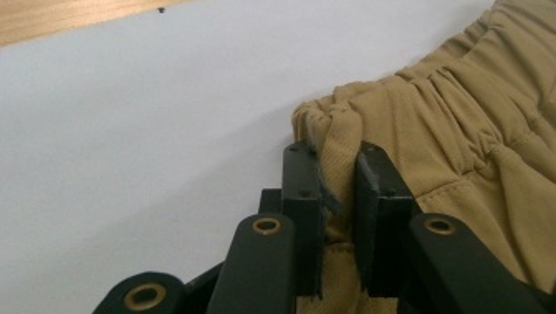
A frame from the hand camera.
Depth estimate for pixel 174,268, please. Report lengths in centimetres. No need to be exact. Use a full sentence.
Measured from the camera, pixel 174,268 is 10 centimetres away.

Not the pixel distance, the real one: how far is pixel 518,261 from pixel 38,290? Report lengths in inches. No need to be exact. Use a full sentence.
distance from pixel 518,261 to pixel 38,290 is roughly 5 inches

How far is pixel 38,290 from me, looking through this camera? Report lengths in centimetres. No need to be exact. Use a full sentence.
The depth of pixel 38,290 is 9 centimetres.

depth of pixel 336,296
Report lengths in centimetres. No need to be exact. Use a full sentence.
The z-distance from the camera to pixel 336,296 is 8 centimetres.

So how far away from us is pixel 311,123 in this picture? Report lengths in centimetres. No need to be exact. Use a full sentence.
From where the picture was taken, pixel 311,123 is about 11 centimetres away.

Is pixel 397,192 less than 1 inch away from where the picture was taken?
No

